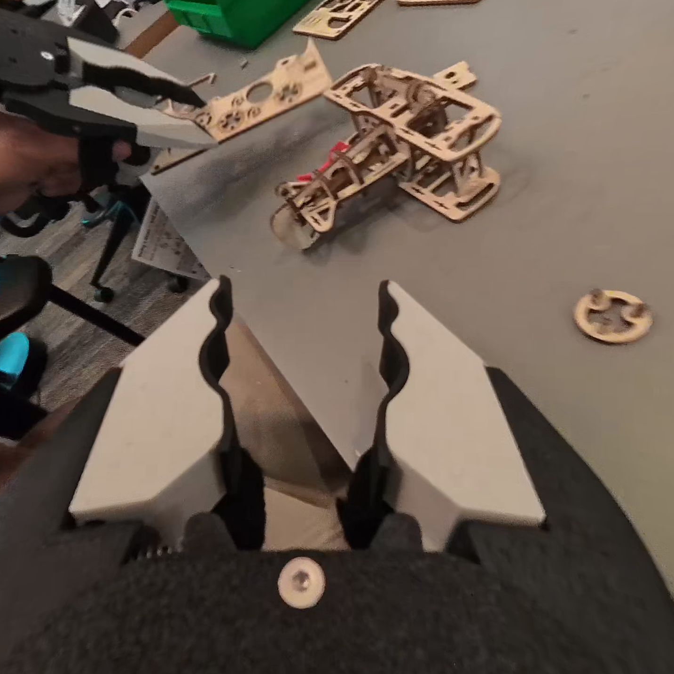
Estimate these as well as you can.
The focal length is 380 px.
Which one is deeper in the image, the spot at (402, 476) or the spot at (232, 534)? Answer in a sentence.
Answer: When the spot at (232, 534) and the spot at (402, 476) are compared by camera distance, the farther is the spot at (232, 534).
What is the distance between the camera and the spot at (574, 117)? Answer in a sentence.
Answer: Measured from the camera, the spot at (574, 117) is 23.1 centimetres away.
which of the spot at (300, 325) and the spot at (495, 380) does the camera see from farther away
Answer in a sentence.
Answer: Of the two, the spot at (300, 325) and the spot at (495, 380), the farther is the spot at (300, 325).
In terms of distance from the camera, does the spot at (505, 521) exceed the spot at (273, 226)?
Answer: Nope.
